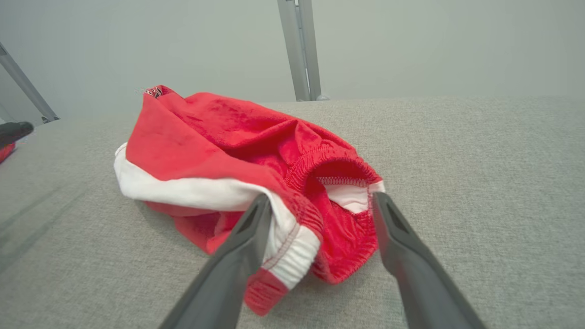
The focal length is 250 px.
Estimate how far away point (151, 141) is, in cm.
18.9
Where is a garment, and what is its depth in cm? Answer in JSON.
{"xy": [216, 151], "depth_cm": 16.3}
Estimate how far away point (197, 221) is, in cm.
17.4
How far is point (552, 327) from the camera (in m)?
0.121
